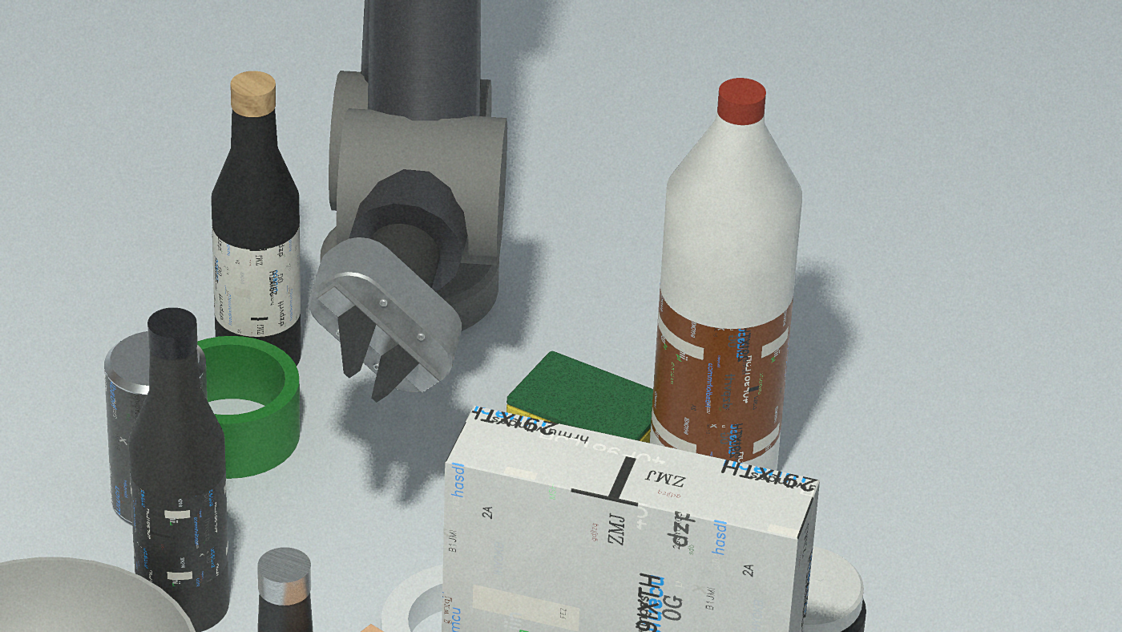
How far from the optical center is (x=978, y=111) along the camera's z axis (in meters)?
2.840

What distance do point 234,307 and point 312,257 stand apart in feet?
0.534

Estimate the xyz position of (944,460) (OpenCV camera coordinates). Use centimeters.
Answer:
(26.4, 9.9, 250.2)

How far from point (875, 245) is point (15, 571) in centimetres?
73.2

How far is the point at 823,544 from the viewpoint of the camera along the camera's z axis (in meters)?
2.428

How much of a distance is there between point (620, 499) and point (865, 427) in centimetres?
56.4

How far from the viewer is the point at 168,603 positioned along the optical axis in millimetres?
2277

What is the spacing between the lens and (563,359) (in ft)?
8.316

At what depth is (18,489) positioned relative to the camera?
8.018 ft

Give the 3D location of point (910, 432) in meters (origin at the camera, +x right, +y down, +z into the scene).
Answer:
(0.243, 0.081, 2.525)

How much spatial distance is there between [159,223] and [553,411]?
37.7 cm

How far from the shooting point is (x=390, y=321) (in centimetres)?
230.0

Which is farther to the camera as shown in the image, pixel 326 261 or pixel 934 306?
pixel 934 306

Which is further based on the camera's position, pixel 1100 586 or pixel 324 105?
pixel 324 105

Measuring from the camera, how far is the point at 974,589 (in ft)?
7.870

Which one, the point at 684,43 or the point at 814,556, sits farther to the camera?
the point at 684,43

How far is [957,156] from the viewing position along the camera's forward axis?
279.0 cm

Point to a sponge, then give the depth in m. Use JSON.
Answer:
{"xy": [583, 399], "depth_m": 2.501}
